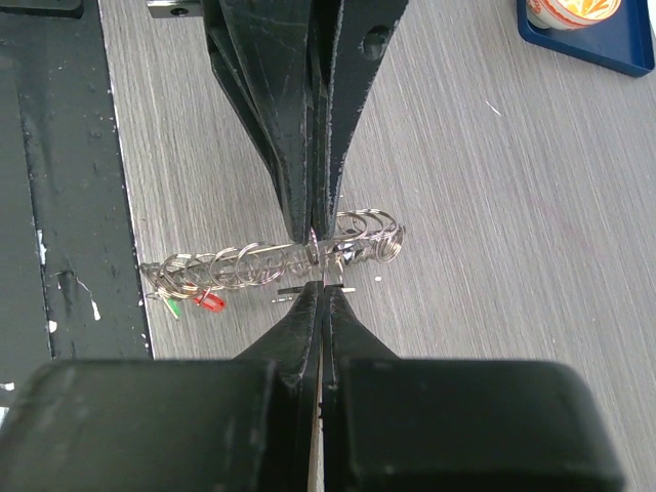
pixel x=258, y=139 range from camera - 157mm
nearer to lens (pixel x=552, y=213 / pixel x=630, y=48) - Pixel x=552, y=213
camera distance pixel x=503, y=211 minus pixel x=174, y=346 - 125mm
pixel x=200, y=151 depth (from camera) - 323mm
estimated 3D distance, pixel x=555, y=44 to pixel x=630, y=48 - 140mm
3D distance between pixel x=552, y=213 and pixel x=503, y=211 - 69mm
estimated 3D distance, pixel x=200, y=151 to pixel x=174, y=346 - 154mm
